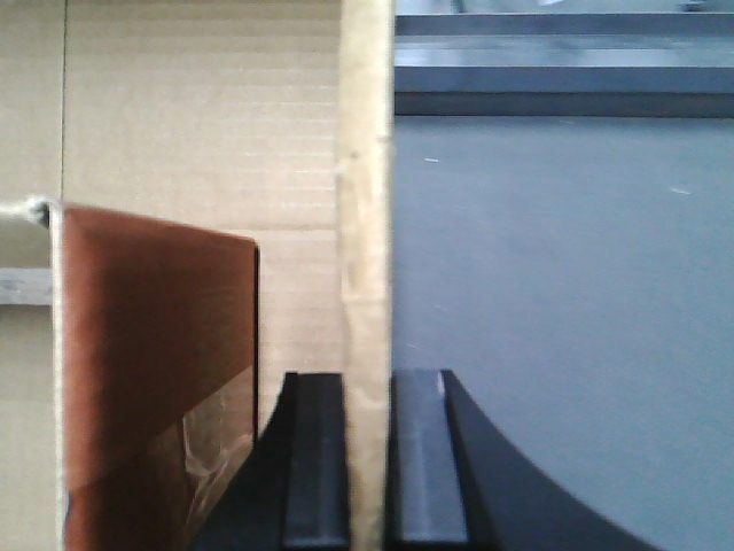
sensor-to-point at x=126, y=218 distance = 117 mm
distance between the point at x=104, y=374 and the point at x=509, y=411 = 441 mm
real distance the point at x=212, y=54 to the point at x=575, y=405 = 406 mm
the point at x=509, y=411 compared to the point at x=104, y=374, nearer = The point at x=104, y=374
the point at x=458, y=420 or the point at x=575, y=405 in front = The point at x=458, y=420
